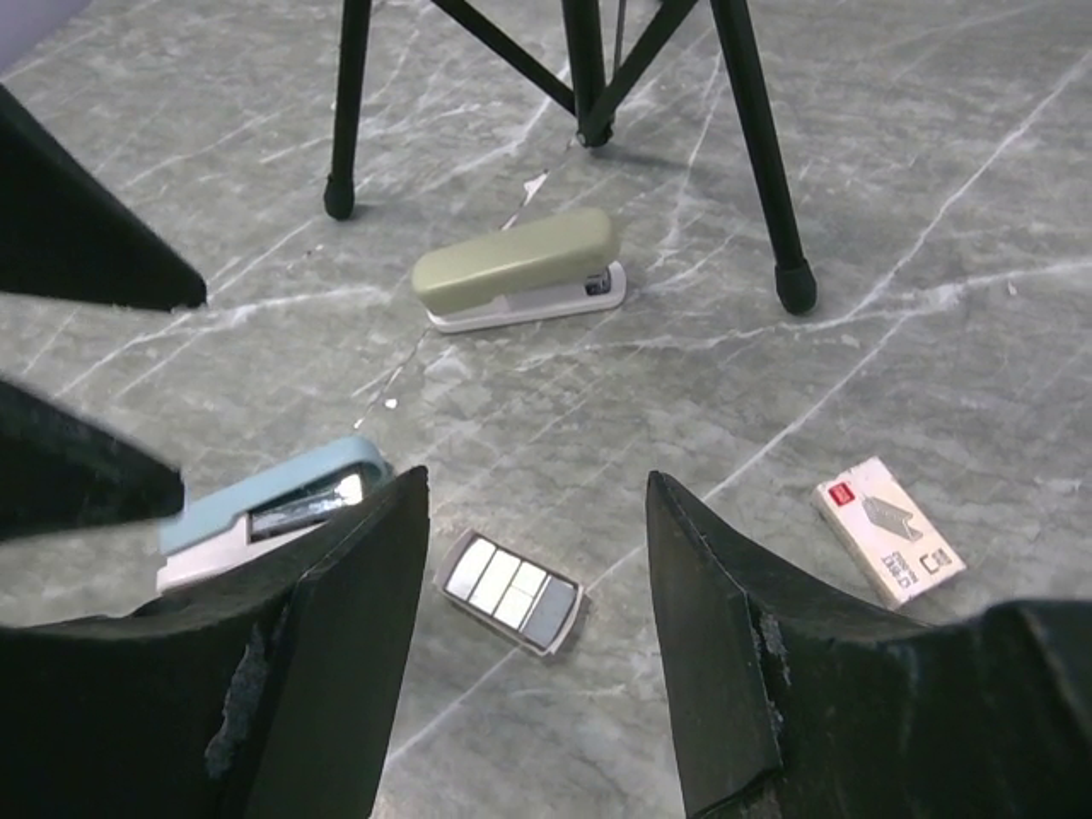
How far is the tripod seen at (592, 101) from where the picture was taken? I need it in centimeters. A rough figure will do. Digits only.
38

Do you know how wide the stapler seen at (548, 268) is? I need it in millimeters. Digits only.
48

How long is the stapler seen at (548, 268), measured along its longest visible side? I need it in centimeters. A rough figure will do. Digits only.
10

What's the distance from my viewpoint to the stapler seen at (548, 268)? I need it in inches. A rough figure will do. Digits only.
13

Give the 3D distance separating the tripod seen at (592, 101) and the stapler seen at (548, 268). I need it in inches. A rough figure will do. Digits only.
5

